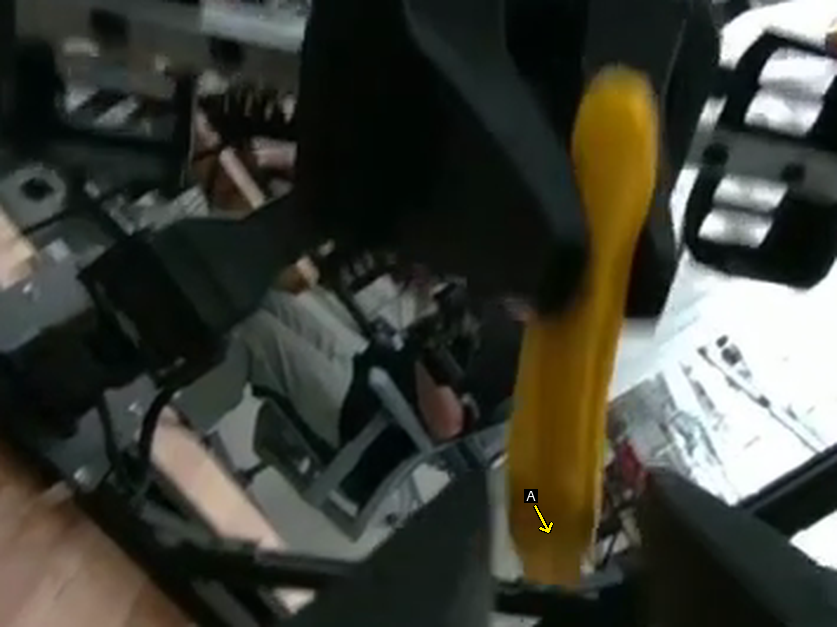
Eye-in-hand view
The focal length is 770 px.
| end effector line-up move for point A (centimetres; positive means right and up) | -0.4, -0.9 |
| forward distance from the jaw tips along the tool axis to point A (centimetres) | 0.8 |
